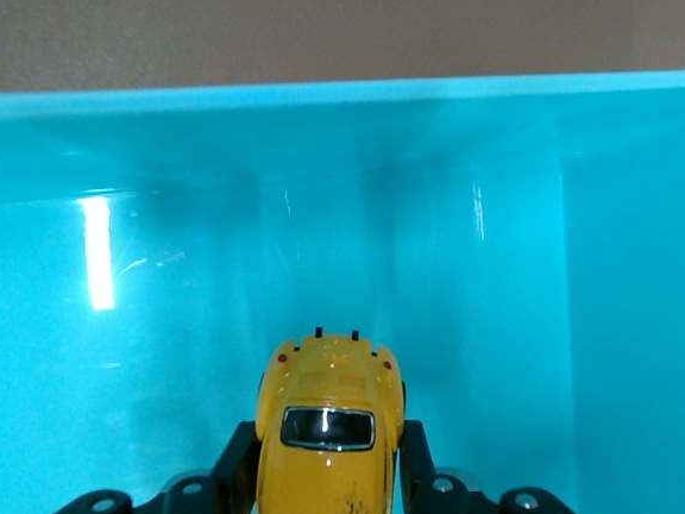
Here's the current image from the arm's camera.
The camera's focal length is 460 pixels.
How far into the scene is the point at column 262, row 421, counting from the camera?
That's 0.133 m.
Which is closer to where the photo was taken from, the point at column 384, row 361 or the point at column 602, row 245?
Should be the point at column 384, row 361.
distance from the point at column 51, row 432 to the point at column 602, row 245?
About 0.248 m.
